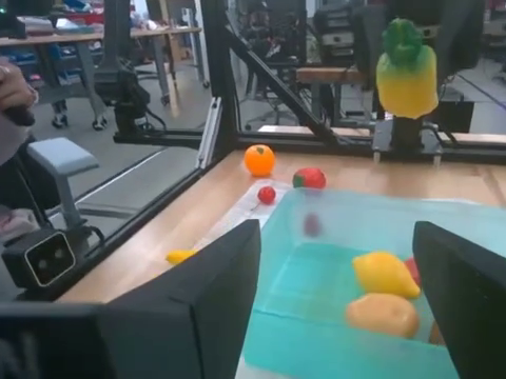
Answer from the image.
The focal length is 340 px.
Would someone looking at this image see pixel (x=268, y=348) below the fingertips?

yes

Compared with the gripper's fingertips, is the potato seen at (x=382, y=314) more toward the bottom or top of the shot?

bottom

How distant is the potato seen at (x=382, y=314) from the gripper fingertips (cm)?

17.0 cm

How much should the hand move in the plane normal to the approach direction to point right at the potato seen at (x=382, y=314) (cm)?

right: 4.9 cm, then down: 12.2 cm

